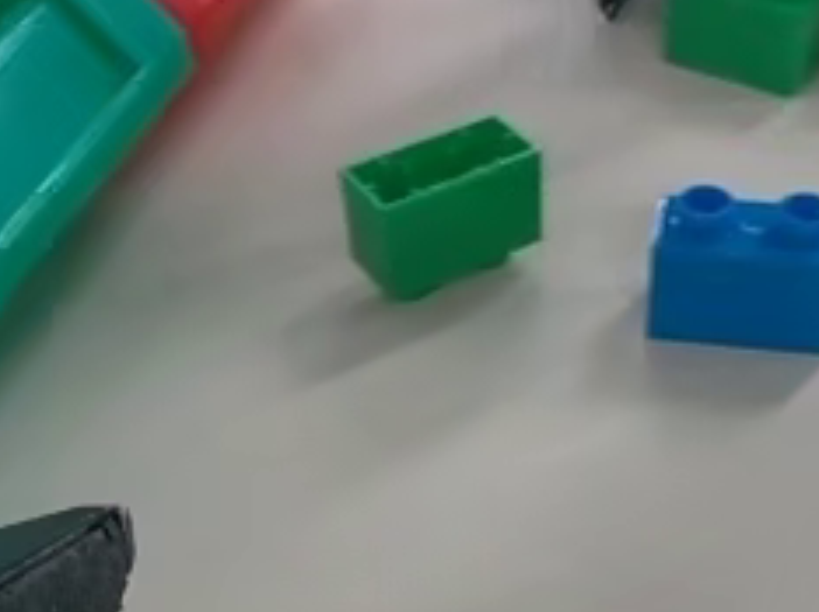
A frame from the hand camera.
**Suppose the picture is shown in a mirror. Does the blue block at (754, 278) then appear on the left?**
Yes.

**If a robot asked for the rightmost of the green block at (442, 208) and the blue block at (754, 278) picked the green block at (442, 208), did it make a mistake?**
Yes.

